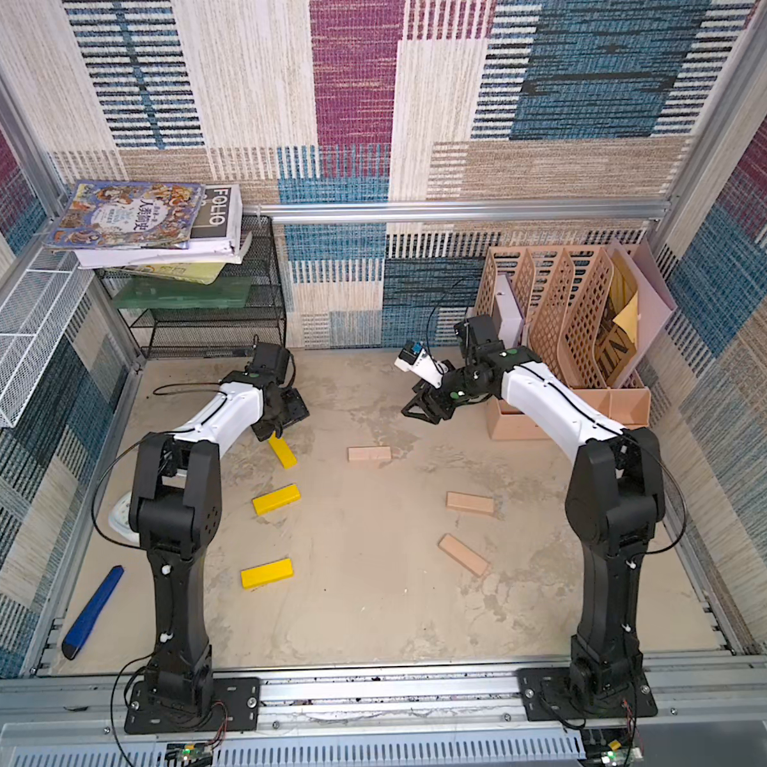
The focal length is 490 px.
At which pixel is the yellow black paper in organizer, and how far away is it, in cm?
(616, 340), 100.8 cm
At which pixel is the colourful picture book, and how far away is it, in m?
(105, 215), 0.828 m
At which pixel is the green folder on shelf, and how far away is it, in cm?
(131, 292), 101.4 cm
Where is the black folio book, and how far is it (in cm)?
(217, 238), 81.5 cm
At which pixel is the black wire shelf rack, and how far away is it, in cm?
(167, 310), 116.2 cm
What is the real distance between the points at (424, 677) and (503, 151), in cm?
92.6
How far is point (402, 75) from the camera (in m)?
0.782
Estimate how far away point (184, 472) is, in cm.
60.4
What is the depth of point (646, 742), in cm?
72.7
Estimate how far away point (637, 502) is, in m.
0.562
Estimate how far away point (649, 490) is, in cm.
55.9
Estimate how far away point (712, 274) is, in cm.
87.8
